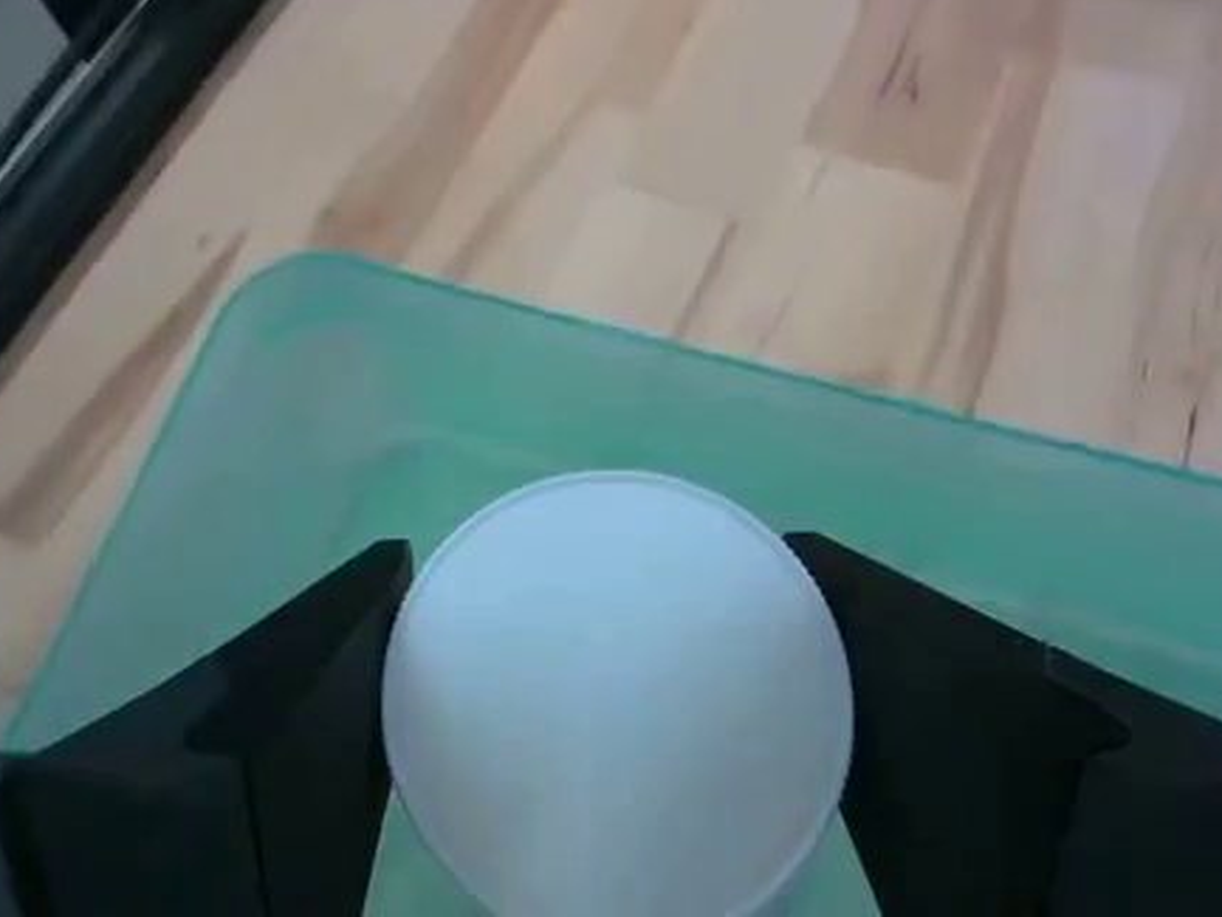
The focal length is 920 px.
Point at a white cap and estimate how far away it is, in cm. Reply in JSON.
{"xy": [616, 709], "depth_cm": 8.8}
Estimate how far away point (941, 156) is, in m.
0.249
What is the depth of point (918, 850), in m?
0.076
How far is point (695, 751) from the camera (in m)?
0.086
